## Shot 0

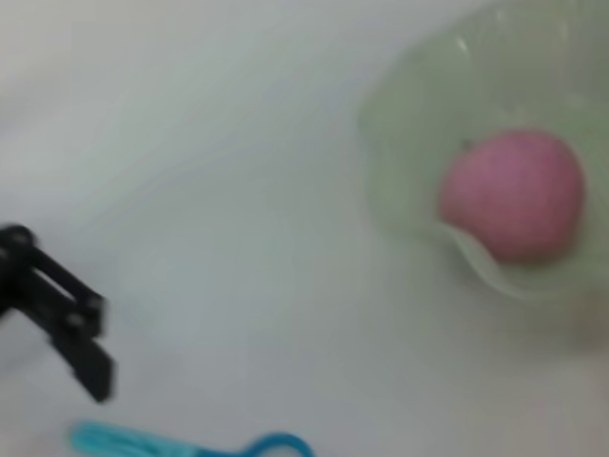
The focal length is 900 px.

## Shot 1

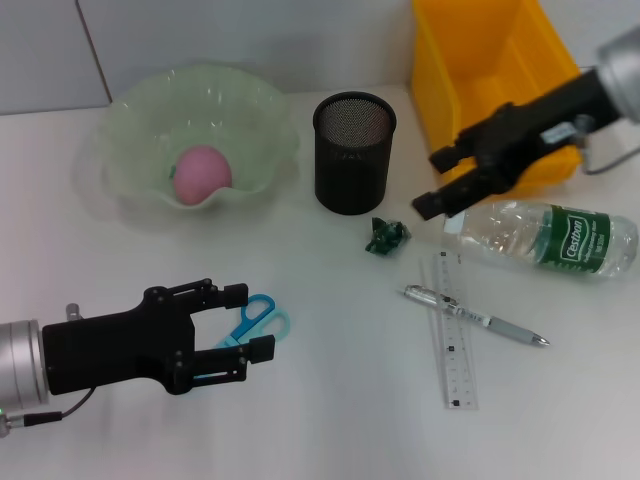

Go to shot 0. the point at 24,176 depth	23 in
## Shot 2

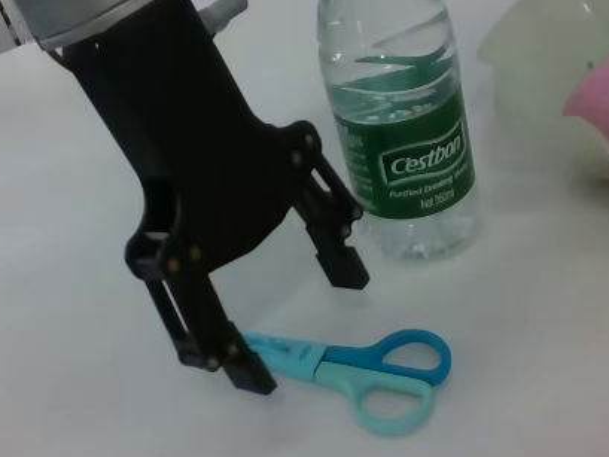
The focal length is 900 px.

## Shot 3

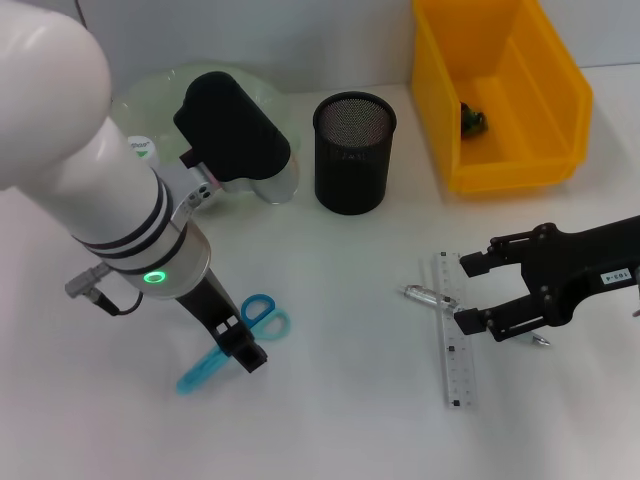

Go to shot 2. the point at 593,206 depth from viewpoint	17 in
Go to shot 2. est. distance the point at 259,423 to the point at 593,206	8 in
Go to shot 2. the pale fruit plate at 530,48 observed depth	19 in
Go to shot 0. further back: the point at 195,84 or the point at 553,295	The point at 195,84
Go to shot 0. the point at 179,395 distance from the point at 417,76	8 in
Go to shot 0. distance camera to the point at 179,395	17 in
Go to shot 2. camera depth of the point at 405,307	16 in
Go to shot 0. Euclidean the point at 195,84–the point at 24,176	5 in
